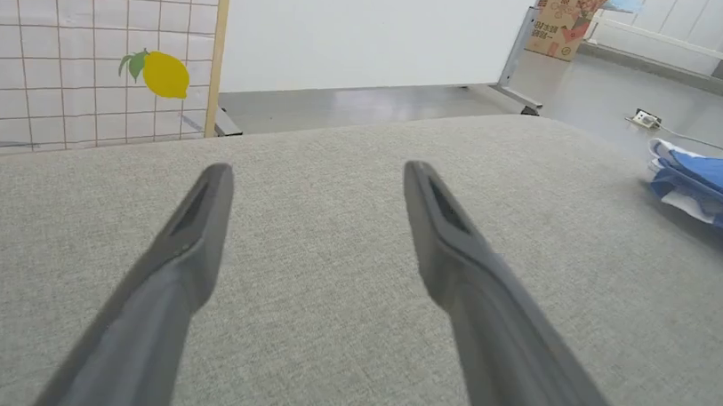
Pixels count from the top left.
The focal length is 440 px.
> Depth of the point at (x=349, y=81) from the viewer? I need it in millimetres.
about 1175 mm
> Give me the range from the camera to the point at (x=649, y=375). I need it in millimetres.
about 220 mm
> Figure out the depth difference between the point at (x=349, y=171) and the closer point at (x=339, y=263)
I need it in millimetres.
about 80 mm
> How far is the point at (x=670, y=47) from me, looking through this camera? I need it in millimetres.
about 3166 mm
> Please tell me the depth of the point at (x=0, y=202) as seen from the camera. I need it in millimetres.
about 187 mm
